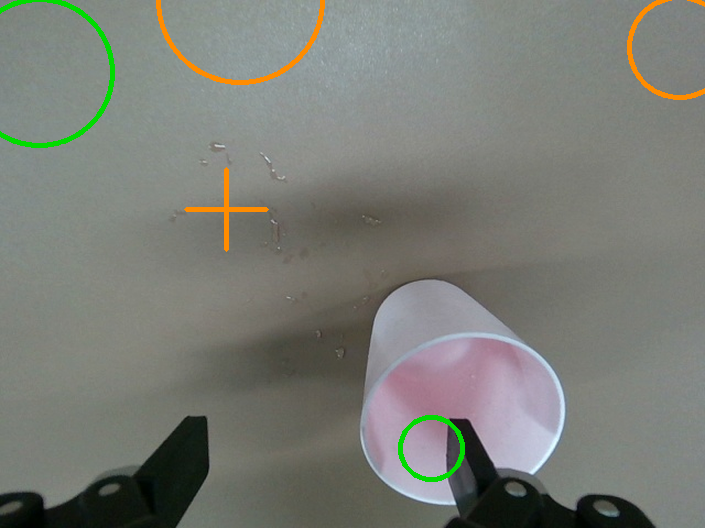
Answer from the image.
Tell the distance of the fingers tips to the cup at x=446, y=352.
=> 94 millimeters
